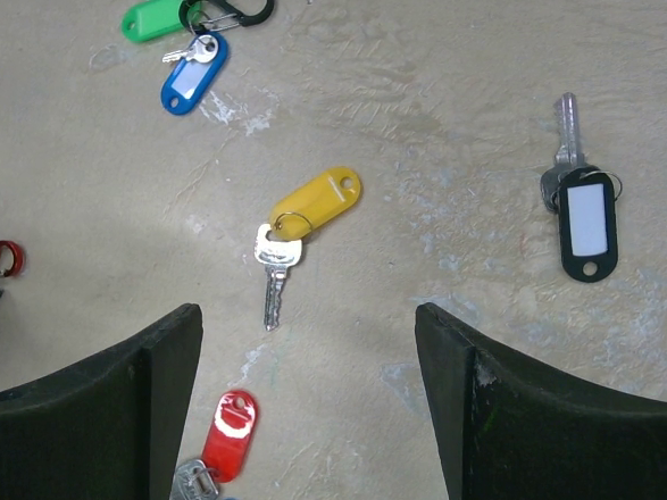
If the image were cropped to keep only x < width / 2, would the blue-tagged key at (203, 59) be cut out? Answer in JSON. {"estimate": "no"}
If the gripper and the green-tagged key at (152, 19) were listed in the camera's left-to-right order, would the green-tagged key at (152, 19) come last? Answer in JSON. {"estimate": "no"}
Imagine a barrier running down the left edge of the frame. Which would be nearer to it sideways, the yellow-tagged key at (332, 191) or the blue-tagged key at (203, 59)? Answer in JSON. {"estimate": "the blue-tagged key"}
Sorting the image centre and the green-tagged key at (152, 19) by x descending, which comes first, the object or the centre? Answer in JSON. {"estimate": "the centre"}
